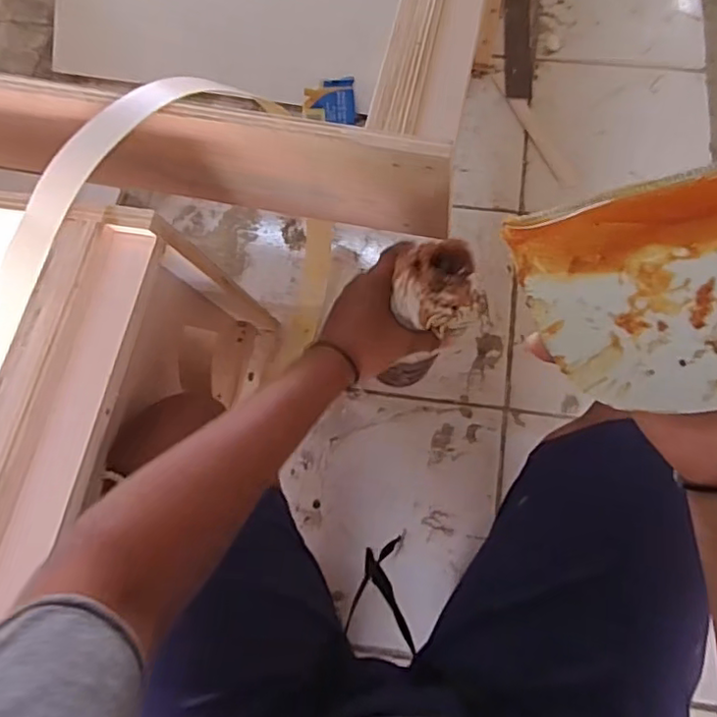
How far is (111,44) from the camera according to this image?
1.082 meters

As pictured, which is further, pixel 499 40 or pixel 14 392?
pixel 499 40

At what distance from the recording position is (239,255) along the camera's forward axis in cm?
95.3

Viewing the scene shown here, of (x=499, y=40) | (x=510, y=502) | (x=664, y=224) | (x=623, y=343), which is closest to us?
(x=664, y=224)

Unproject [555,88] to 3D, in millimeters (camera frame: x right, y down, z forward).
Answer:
(337, -460, 919)

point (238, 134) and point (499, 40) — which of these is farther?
point (499, 40)

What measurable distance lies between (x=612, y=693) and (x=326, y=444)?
0.488 meters

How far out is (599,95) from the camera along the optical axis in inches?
35.67

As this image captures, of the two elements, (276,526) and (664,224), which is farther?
(276,526)

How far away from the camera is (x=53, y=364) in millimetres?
528

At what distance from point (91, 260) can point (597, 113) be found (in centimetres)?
78.1

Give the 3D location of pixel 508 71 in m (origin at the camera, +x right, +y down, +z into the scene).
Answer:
(0.262, -0.502, 0.942)

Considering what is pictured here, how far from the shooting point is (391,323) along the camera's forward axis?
1.752ft

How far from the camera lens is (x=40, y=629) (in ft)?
1.100

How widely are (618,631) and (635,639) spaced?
0.013 m

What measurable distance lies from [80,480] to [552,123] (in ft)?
2.666

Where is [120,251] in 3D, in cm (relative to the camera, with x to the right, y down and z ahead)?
(-20.7, -10.0, 54.5)

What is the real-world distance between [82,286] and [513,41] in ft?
2.687

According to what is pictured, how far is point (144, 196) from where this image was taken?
1.006 m

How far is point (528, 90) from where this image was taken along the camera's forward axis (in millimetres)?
932

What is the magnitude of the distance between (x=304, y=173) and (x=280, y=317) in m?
0.363

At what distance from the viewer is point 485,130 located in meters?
0.941

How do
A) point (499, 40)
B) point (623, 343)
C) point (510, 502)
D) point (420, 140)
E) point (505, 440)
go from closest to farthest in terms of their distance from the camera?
point (623, 343), point (420, 140), point (510, 502), point (505, 440), point (499, 40)
